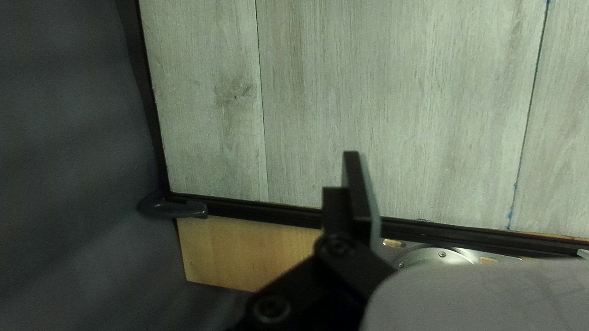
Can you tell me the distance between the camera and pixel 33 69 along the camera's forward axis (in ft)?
1.568

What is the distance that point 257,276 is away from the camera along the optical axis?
25.22 inches

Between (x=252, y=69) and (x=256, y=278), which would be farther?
(x=256, y=278)

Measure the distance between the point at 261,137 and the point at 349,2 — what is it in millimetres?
199

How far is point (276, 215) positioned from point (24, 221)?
0.942ft

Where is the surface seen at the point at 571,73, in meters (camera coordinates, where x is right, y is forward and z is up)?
(0.280, 0.415, 0.093)

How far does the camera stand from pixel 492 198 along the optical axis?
1.587 ft

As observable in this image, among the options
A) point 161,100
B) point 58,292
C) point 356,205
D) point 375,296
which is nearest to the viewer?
point 375,296

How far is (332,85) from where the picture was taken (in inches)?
19.65

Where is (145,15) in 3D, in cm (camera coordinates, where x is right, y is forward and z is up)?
(-18.9, 54.7, 19.1)

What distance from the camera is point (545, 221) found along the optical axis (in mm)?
473

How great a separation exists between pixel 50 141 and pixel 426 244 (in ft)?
1.521

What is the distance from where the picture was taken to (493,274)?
0.255ft

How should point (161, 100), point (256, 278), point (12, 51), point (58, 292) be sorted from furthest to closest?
point (256, 278) → point (161, 100) → point (58, 292) → point (12, 51)

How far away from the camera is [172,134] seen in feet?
1.960

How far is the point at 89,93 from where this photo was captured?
54.5cm

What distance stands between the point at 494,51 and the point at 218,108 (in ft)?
1.104

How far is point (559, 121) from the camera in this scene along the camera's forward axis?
0.433 meters

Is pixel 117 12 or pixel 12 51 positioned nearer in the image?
pixel 12 51

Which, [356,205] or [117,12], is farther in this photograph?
[117,12]

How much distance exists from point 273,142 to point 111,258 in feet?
0.857

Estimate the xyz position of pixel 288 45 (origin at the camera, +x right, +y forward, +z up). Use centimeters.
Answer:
(-0.7, 50.0, 14.2)

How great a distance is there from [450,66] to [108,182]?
1.466 ft
